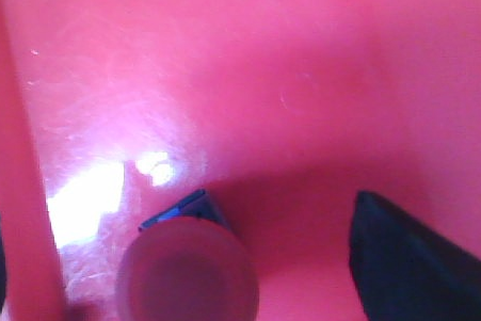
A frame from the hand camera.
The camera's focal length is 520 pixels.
The fingertips lie closer to one of the red tray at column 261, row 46 and the red button: the red button.
